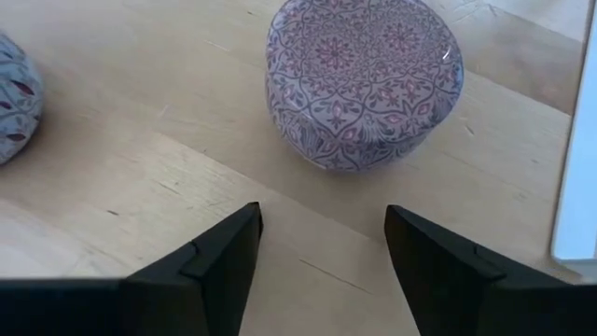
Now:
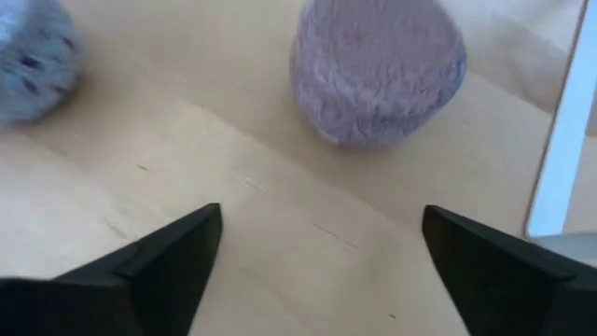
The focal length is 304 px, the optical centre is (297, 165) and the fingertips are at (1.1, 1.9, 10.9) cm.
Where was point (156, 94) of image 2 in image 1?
[125, 126]
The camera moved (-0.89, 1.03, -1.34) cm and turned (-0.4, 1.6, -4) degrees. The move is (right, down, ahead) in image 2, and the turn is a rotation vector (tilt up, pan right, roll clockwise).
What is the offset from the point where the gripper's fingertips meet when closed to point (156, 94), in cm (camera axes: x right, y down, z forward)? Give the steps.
In image 1: (125, 126)
Lens distortion: small
Corrected for the turn = (125, 126) rotated by (0.4, -1.6, 4) degrees = (117, 111)
Disparity in x = 117 - 156 = -39 px
Pixels from centre = 117 - 297 = -180 px
Depth = (focal length * move right - pixels from centre * move ahead) / disparity = (304 * (-0.89) - (-180) * (-1.34)) / (-39) = (-270.56 - 241.2) / (-39) = -511.76 / (-39) = 13.1 cm
Right of the camera = (x - centre x) * depth / focal length = (156 - 297) * 13.1 / 304 = -6.1 cm
Down from the camera = (y - centre y) * depth / focal length = (94 - 165) * 13.1 / 304 = -3.1 cm
Offset = (right, down, depth) - fingertips = (-6.1, -3.1, 13.1) - (1.1, 1.9, 10.9) = (-7.2, -5.0, 2.2) cm
Is that point where the fingertips would close? no
